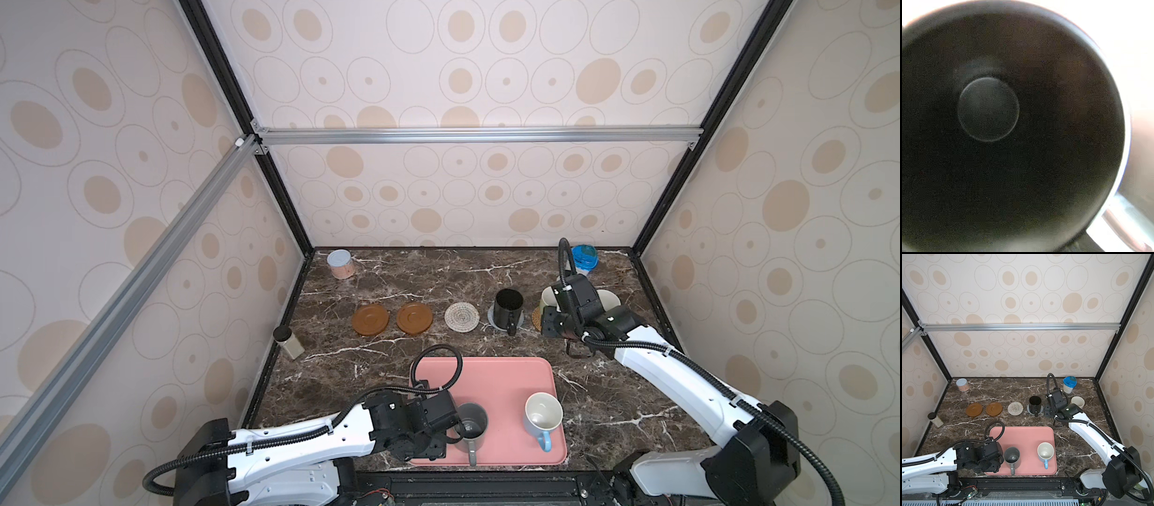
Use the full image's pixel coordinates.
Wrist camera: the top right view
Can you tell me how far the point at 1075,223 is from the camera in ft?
0.173

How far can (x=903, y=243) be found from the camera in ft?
0.116

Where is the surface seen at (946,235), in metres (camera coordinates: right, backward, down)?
(-0.029, -0.046, 0.037)

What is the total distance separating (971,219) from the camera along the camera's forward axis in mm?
57

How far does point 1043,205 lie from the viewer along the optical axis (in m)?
0.065

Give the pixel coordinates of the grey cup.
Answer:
[988,109]

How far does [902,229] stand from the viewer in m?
0.037

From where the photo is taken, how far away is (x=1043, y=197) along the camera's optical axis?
2.72 inches

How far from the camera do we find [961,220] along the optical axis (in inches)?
2.15

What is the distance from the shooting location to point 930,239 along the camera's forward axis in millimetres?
42

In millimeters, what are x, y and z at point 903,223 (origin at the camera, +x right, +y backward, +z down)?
(-40, -39, 29)
